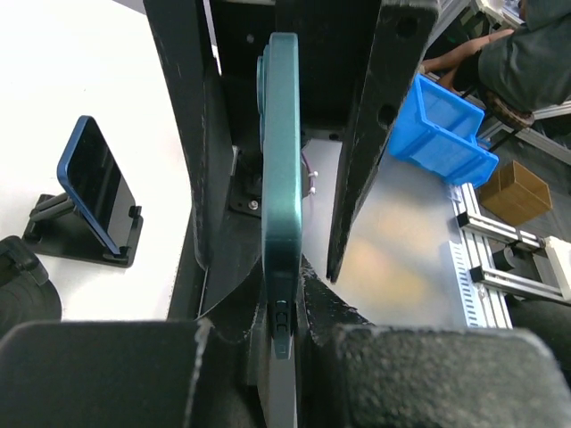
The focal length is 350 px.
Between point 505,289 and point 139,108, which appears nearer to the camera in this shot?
point 139,108

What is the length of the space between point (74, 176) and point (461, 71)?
2100 mm

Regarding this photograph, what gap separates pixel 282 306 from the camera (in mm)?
100

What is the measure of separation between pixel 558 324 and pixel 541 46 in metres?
1.401

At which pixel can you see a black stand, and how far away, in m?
(80, 241), 0.391 m

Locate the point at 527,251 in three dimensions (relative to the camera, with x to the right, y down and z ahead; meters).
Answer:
(0.579, 0.078, 0.834)

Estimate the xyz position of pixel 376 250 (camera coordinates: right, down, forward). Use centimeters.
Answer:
(15.3, 5.3, 60.7)

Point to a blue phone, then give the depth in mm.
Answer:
(94, 187), 309 mm

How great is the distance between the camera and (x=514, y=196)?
240.7cm

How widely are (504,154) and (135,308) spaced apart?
339.9 cm

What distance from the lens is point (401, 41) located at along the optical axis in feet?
0.421

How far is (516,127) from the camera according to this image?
1.723 meters

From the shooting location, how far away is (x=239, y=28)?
0.499ft

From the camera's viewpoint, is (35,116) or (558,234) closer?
(35,116)

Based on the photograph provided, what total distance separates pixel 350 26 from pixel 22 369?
0.151 m

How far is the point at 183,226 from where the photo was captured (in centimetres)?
46.7

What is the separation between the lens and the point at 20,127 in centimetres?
42.9

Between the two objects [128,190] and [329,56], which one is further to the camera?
[128,190]

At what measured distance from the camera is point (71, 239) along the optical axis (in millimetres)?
388
